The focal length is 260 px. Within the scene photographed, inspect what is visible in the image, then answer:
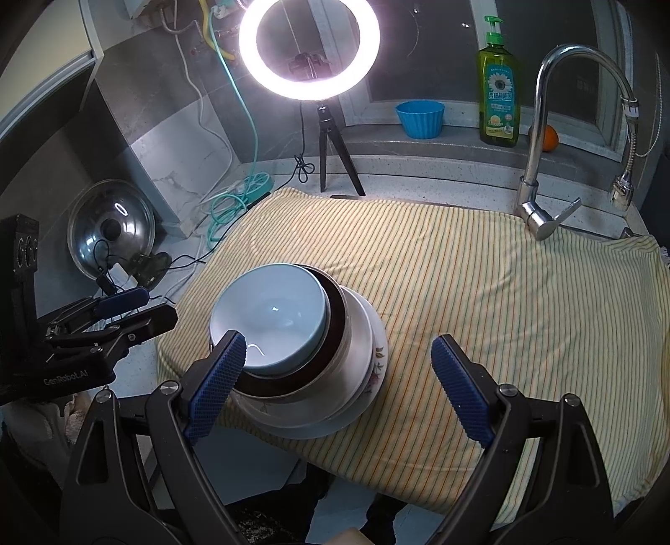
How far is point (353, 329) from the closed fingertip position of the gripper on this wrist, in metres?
0.117

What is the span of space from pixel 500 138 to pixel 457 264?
0.966ft

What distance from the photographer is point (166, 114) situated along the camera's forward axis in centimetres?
48.5

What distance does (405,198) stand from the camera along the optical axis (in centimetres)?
49.5

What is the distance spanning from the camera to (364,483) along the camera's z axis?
19.7cm

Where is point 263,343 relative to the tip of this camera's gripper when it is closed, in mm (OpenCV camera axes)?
(-61, 24, 71)

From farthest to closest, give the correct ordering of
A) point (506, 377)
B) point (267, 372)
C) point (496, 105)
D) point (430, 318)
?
1. point (496, 105)
2. point (430, 318)
3. point (506, 377)
4. point (267, 372)

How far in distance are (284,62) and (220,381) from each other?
539 mm

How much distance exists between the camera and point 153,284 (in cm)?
54.2

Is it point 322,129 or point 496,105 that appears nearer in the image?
point 496,105

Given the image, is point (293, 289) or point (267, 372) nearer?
point (267, 372)

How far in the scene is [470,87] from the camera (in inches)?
16.40

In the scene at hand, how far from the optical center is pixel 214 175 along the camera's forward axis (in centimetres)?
68.1

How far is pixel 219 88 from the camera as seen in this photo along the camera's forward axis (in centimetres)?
53.7

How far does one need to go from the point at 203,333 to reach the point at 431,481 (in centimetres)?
38.4

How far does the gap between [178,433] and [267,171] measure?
760mm

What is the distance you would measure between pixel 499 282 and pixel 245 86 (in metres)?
0.692

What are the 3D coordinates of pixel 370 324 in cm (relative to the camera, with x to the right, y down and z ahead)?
(3.3, 5.4, 24.9)

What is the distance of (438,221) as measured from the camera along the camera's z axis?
0.390m

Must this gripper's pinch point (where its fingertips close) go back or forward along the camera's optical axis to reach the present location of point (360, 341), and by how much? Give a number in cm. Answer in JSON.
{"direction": "forward", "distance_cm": 11.0}

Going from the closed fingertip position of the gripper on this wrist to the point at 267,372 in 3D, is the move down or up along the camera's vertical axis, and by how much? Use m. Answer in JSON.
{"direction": "down", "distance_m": 0.043}

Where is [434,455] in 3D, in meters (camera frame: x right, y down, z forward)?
(0.097, 0.185, 0.195)

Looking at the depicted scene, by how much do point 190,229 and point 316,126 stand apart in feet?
1.435

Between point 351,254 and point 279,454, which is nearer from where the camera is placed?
point 351,254

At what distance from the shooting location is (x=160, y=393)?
63mm

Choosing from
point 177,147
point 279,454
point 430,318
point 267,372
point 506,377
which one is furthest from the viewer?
point 279,454

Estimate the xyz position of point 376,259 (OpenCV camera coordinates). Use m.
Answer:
(0.056, -0.014, 0.370)
